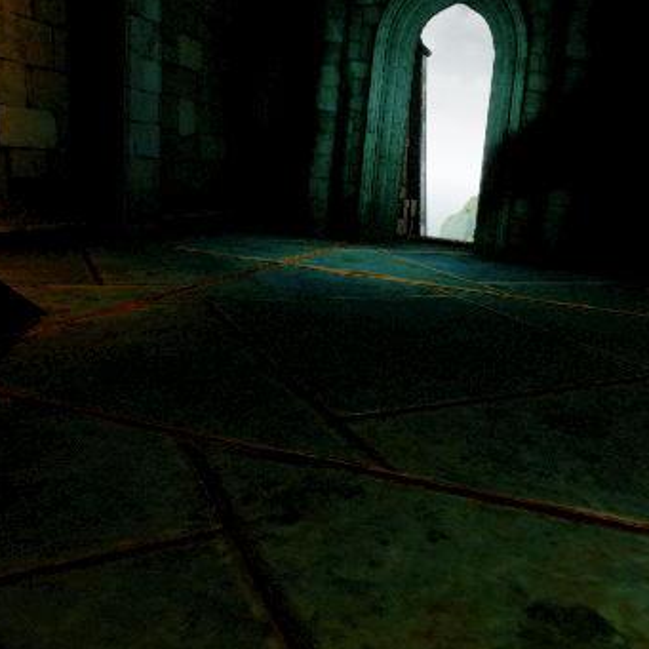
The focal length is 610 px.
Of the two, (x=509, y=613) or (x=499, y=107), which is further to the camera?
(x=499, y=107)

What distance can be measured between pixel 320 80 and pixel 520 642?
8708mm

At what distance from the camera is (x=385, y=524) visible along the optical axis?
2194 millimetres

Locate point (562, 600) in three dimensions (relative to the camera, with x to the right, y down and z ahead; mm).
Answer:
(707, 790, 1834)

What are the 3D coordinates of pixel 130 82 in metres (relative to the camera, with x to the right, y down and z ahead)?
(-2.28, -2.95, 7.46)

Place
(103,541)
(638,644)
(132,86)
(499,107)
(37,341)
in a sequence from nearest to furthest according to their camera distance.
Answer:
(638,644) < (103,541) < (37,341) < (132,86) < (499,107)

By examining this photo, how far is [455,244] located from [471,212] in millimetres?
50851

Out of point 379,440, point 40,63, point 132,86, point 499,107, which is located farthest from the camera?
point 499,107

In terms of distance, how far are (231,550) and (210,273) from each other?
4.39 m

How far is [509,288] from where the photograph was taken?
6581mm

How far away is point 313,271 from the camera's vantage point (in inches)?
265

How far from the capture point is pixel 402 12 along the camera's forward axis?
8523 millimetres

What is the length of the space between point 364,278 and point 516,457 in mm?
3998

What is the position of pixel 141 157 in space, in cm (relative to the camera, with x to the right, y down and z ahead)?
(-220, -214, 786)

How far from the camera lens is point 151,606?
1835mm

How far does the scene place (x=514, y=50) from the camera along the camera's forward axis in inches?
315

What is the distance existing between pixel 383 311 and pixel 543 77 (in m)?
5.14

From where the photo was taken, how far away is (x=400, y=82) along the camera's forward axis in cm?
896

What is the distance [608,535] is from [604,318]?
376cm

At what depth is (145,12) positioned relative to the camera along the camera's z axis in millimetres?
7473

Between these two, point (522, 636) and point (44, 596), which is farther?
point (44, 596)

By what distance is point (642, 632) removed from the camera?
171 centimetres

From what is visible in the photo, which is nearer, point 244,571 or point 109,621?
point 109,621
